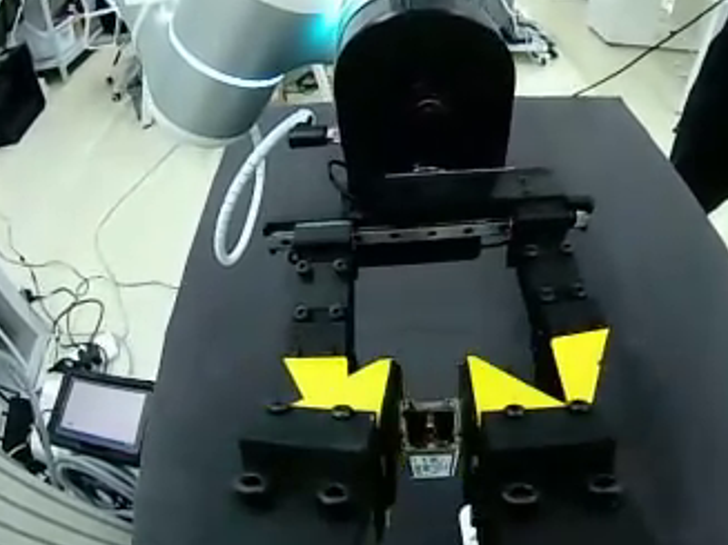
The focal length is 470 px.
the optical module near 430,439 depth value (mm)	125
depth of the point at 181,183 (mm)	1887
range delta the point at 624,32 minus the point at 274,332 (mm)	2022
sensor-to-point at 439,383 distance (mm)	426
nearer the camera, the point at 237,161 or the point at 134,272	point at 237,161
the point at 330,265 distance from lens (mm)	167
